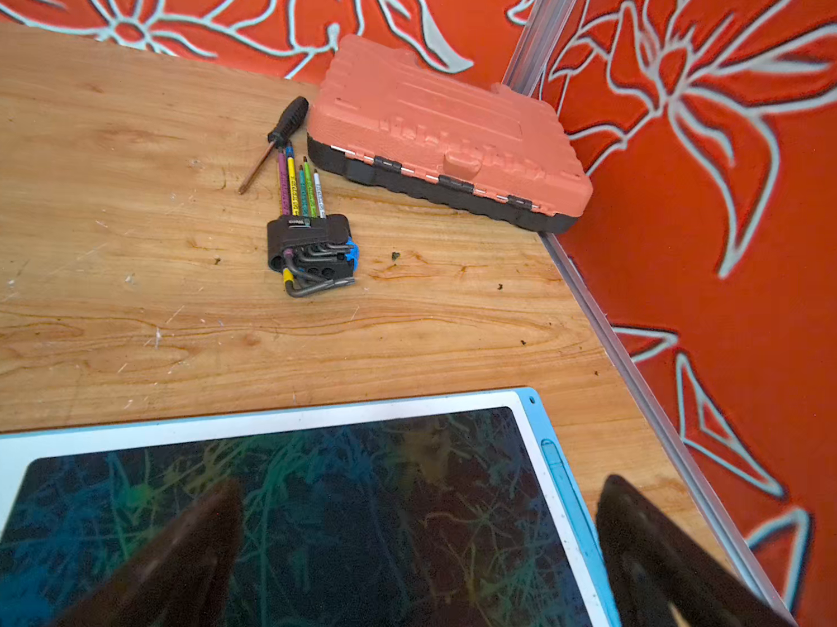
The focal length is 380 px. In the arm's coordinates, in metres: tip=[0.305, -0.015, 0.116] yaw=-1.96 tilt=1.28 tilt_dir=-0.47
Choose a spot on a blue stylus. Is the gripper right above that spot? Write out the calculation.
Blue stylus: pixel (562, 479)
Spot straight below the gripper: (367, 582)
Gap right in the picture ≈ 0.107 m
Gap up in the picture ≈ 0.050 m
Picture right, in the arm's axes = (cos(yaw), sin(yaw)) = (cos(-1.96), sin(-1.96)) = (-0.379, -0.925)
Picture up, in the arm's axes = (-sin(yaw), cos(yaw)) = (0.925, -0.379)
Move = gap right · picture right + gap up · picture up = 0.107 · (-0.379, -0.925) + 0.050 · (0.925, -0.379) = (0.006, -0.118) m
Goal = tip + move = (0.305, -0.015) + (0.006, -0.118) = (0.311, -0.133) m
Length of the move = √(0.006² + (-0.118)²) = 0.118 m
Lined up (within 0.02 m)? 0.118 ≥ 0.02, so no
